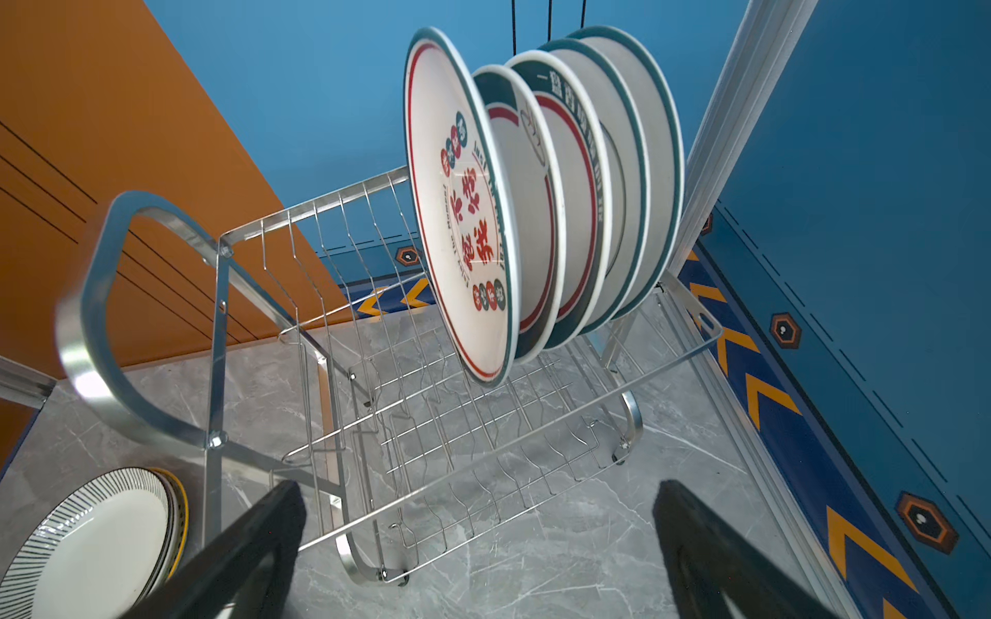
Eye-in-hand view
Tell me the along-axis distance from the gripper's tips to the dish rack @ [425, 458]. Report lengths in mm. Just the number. 289
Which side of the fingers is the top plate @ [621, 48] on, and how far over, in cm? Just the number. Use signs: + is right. +6.7
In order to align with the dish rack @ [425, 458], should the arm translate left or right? left
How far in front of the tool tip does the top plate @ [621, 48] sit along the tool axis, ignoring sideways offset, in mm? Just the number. 148
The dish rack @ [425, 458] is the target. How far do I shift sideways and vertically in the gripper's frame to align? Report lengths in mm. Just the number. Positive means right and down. [-89, +320]
